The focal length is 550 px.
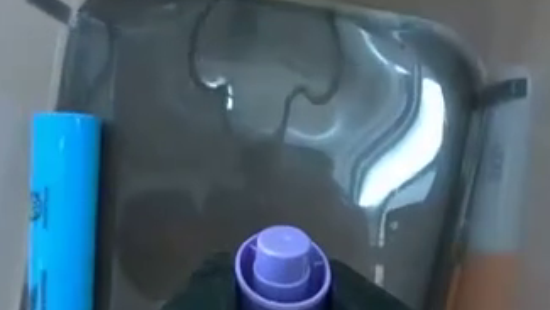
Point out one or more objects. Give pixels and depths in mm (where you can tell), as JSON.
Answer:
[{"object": "blue marker", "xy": [63, 243], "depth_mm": 143}, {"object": "clear plastic bin", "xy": [127, 29]}]

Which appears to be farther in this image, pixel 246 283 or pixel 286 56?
pixel 286 56

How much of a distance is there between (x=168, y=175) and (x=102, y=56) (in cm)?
4.0

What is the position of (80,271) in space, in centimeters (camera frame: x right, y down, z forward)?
(-5.4, 3.2, 14.6)

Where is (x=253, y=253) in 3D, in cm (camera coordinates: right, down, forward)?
(-0.4, 1.8, 9.8)

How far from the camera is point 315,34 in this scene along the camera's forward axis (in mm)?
162

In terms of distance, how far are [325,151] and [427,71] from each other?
3.7cm

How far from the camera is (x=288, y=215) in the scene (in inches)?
6.33

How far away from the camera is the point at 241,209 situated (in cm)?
16.1

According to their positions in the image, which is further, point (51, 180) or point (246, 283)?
point (51, 180)

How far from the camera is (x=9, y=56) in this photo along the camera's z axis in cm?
16.1

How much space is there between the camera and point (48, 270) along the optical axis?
0.468 feet

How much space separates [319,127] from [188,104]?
3.9 cm

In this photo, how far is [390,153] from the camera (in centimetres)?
16.1

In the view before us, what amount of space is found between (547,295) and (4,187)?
164mm

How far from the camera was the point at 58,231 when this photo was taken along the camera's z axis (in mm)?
143

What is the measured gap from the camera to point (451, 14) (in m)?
0.162
